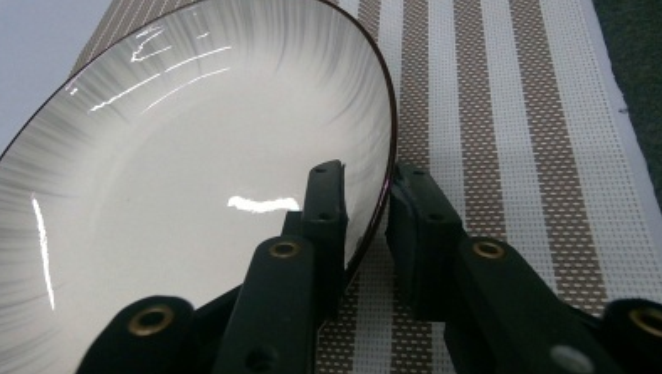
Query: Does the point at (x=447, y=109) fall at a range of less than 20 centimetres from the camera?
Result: yes
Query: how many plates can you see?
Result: there's one plate.
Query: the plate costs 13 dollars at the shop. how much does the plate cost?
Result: it costs 13 dollars.
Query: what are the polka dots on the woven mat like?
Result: no polka dots, the mat has stripes.
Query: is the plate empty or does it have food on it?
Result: the plate is empty.
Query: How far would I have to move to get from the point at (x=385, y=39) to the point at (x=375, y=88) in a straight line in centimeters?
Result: 6.5 centimetres
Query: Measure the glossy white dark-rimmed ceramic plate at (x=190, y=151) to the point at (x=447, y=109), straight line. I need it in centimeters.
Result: 11.5 centimetres
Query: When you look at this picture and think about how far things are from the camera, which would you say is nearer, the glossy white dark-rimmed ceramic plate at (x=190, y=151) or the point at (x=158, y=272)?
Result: the point at (x=158, y=272)
